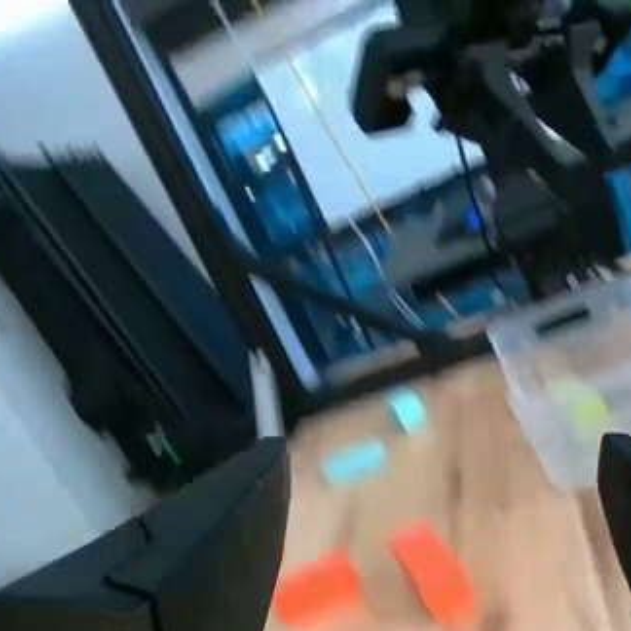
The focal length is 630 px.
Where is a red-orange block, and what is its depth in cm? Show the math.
Pixel: (433, 567)
Opposite edges: (409, 528), (463, 618)
Span in the image = sqrt((463 - 409)^2 + (618 - 528)^2) = 105 px
Real span: about 7.1 cm
Distance from the camera = focal length * real span / span in the image = 630 * 7.1 / 105 = 42.6 cm
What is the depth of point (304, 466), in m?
0.71
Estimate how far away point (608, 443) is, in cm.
10.6
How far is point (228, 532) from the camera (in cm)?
7.5
